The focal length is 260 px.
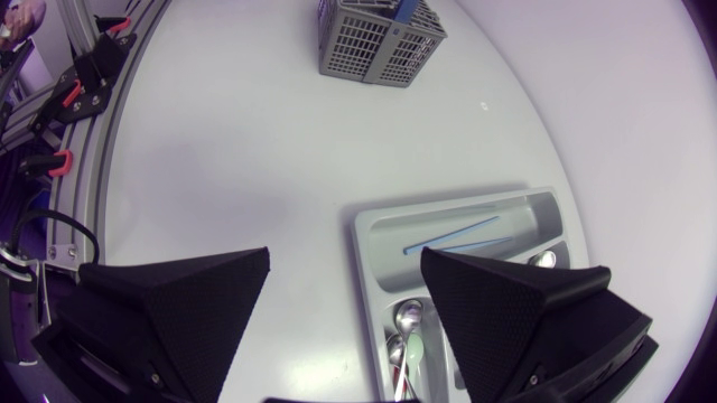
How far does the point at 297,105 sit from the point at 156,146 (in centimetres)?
18.4

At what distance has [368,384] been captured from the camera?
8.15 inches

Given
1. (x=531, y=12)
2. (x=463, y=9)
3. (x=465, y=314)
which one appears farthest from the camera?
(x=463, y=9)

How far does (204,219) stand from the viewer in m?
0.225

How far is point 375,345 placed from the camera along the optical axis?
19.8 centimetres

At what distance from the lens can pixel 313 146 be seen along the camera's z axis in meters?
0.291

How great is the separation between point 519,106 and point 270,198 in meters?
0.592

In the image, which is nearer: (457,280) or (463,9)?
(457,280)

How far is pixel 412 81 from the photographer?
39.2 centimetres

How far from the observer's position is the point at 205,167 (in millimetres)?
244

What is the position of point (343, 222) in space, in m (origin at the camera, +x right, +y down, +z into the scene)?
(-0.005, 0.035, 0.267)

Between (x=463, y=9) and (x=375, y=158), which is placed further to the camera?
(x=463, y=9)

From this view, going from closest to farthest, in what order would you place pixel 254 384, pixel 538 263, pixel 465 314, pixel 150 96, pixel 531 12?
pixel 465 314 → pixel 254 384 → pixel 150 96 → pixel 538 263 → pixel 531 12

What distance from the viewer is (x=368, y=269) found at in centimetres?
22.2

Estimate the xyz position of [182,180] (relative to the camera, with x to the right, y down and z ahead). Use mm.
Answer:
(-178, -8, 231)

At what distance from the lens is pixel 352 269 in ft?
0.824

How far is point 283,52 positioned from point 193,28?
7.21 inches

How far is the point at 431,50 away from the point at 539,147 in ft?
1.241

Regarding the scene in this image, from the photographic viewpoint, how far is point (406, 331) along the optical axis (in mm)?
232

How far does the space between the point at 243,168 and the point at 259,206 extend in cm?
4.6

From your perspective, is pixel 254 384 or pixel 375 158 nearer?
pixel 254 384

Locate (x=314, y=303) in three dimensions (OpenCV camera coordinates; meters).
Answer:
(-0.033, 0.112, 0.228)

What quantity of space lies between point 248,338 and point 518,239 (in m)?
0.393
